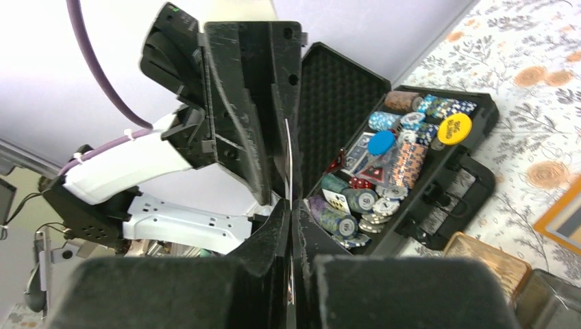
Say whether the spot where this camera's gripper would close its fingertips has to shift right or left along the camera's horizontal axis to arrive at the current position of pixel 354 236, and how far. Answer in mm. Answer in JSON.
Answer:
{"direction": "right", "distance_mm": 98}

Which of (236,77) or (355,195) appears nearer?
(236,77)

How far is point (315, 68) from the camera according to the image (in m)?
0.665

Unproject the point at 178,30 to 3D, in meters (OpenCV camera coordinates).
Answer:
(-0.101, -0.121, 0.259)

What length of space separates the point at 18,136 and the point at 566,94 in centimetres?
98.5

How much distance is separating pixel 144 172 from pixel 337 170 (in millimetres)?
341

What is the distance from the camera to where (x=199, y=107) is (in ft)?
1.005

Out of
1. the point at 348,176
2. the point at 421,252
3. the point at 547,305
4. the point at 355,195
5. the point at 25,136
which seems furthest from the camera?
the point at 25,136

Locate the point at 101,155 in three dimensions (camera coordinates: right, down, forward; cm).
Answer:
(-24.7, -1.5, 37.8)

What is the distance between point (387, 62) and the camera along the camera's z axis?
2.488 feet

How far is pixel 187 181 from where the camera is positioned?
77.3 centimetres

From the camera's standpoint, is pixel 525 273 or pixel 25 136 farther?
pixel 25 136

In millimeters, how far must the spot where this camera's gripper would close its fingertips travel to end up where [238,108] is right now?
74

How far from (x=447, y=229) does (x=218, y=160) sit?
331 millimetres

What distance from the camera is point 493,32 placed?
1.838ft

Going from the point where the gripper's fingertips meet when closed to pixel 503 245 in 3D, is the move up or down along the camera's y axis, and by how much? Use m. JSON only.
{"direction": "down", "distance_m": 0.077}

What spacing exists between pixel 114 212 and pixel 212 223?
0.471 ft

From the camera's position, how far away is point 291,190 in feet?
0.568

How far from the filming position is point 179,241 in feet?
1.554

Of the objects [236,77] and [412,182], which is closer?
[236,77]

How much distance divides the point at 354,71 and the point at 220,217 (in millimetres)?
414

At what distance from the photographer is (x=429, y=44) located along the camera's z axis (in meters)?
0.687

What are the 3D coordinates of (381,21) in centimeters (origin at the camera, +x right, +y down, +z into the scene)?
(21.2, -35.0, 70.5)

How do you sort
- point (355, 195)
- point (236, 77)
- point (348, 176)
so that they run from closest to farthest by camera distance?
1. point (236, 77)
2. point (355, 195)
3. point (348, 176)

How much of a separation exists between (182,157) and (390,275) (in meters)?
0.347

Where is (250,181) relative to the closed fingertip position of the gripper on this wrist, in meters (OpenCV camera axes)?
(-0.026, -0.010, 0.037)

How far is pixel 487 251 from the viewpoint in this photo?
0.315m
